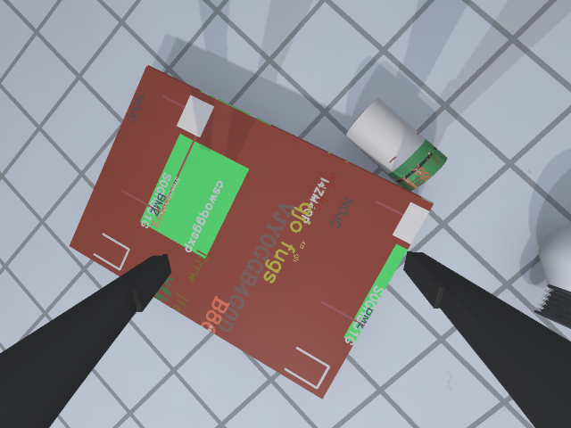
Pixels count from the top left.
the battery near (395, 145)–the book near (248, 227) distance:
9.3 cm
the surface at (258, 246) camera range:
13.9 cm
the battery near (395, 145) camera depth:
12.4 cm
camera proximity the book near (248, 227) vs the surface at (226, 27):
the book near (248, 227)
